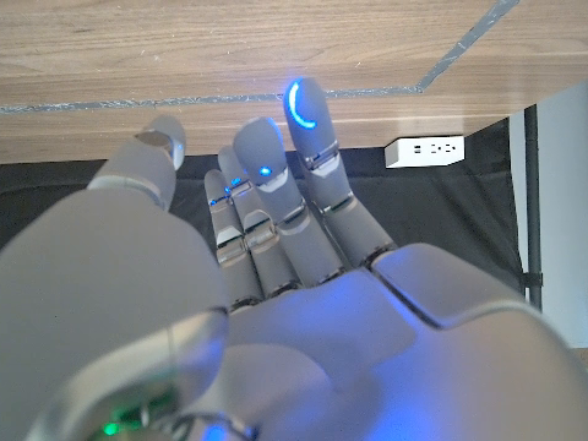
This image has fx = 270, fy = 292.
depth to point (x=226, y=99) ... 366 millimeters
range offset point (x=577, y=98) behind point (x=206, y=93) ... 1122 millimeters
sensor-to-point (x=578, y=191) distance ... 1450 millimeters
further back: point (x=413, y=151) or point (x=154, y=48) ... Point (x=413, y=151)
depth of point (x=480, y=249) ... 640 millimeters
